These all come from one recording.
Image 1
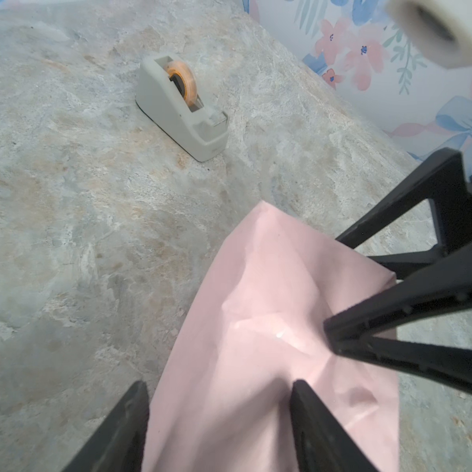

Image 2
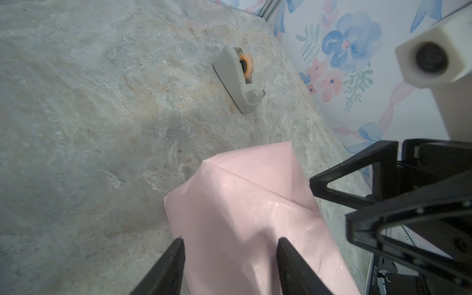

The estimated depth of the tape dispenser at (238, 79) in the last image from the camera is 12.2 inches.
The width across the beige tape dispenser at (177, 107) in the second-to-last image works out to 2.3 inches.
